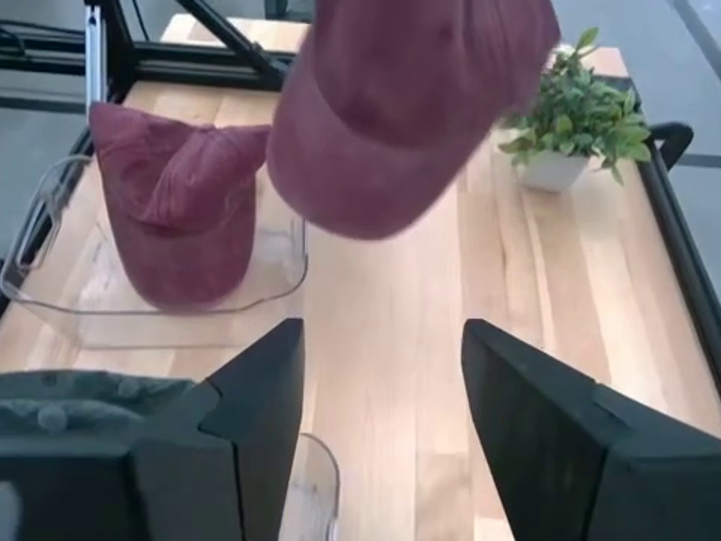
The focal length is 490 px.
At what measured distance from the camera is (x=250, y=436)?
62 mm

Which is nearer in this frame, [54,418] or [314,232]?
[54,418]

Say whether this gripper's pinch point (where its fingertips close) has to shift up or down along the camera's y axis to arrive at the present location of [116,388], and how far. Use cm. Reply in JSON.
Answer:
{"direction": "down", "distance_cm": 6.8}

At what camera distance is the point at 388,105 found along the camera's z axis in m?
0.27

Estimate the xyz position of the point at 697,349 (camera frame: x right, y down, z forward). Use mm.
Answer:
(338, 79, 504)

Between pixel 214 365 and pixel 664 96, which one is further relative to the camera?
pixel 664 96

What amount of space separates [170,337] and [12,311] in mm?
174

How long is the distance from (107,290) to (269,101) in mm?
353

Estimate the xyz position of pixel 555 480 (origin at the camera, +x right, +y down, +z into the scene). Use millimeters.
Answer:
(28, 30, 72)

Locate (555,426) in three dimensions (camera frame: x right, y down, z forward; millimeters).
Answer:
(28, 22, 71)

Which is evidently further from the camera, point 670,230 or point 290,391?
point 670,230

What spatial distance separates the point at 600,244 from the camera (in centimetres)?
57.5

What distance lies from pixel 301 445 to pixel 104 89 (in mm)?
546

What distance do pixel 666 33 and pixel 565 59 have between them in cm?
252.9

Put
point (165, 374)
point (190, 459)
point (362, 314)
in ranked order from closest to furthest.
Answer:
point (190, 459)
point (165, 374)
point (362, 314)

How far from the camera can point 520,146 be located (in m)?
0.54

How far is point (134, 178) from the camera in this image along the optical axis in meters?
0.44

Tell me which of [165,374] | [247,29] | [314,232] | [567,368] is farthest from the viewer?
[247,29]

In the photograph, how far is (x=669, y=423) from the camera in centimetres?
6.7

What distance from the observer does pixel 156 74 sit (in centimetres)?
69.7

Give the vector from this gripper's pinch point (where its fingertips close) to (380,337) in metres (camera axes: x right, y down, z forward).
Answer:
(0.015, 0.049, 0.381)

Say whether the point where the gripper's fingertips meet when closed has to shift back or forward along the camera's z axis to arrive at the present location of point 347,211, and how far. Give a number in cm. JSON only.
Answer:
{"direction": "forward", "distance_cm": 19.8}

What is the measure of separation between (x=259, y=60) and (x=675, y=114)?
209.0 cm

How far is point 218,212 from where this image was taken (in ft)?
1.48

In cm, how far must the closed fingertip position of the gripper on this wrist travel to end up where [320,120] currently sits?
20.8

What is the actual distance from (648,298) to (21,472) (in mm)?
604

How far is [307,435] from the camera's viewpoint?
0.43m
